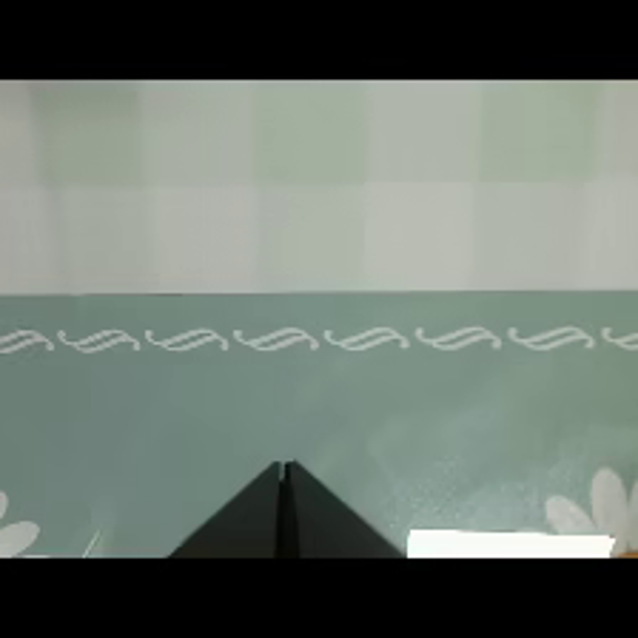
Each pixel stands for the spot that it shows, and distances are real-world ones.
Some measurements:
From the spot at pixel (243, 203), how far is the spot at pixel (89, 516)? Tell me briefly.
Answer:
It comes to 15.8 cm.
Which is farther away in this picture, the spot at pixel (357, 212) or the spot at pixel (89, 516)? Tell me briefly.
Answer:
Probably the spot at pixel (89, 516).
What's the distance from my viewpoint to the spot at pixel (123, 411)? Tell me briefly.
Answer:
I'd estimate 28.1 cm.
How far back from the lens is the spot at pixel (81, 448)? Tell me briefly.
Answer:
I'd estimate 28.8 cm.
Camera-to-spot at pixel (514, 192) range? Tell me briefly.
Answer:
24.7 cm, roughly.
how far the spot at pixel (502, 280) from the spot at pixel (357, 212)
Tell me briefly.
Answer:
6.4 cm
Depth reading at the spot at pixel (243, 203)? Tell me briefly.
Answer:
Somewhere near 25.0 cm.
